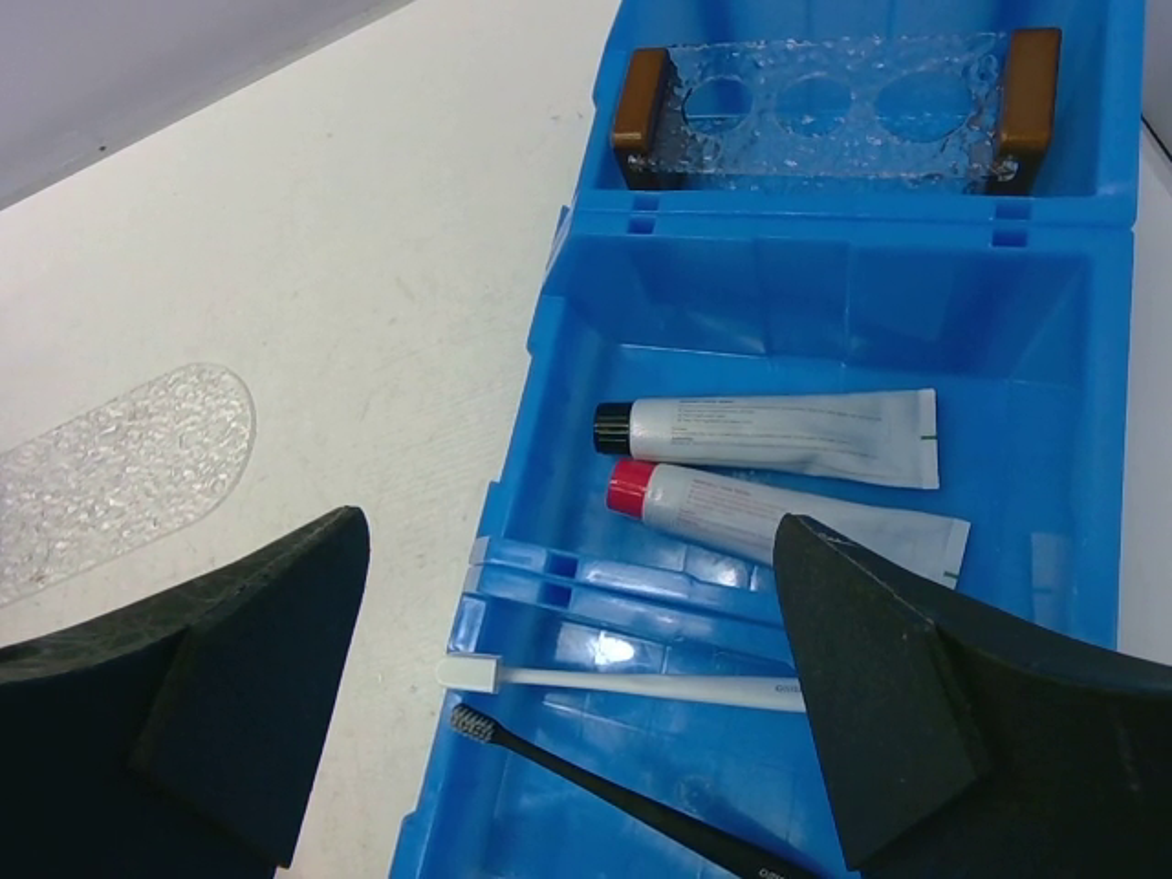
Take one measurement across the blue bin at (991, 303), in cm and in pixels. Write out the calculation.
Actual size: about 24.2 cm
Opposite edges: (533, 324), (1126, 348)
Size in pixels = sqrt((1126 - 533)^2 + (348 - 324)^2) = 593 px
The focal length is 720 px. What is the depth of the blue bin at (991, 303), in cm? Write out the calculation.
Depth = focal length * actual size / size in pixels = 720 * 24.2 / 593 = 29.4 cm
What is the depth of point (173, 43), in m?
0.575
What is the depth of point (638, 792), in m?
0.333
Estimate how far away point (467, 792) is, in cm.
32.6
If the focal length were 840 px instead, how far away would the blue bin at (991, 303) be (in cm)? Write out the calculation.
Depth = focal length * actual size / size in pixels = 840 * 24.2 / 593 = 34.3 cm
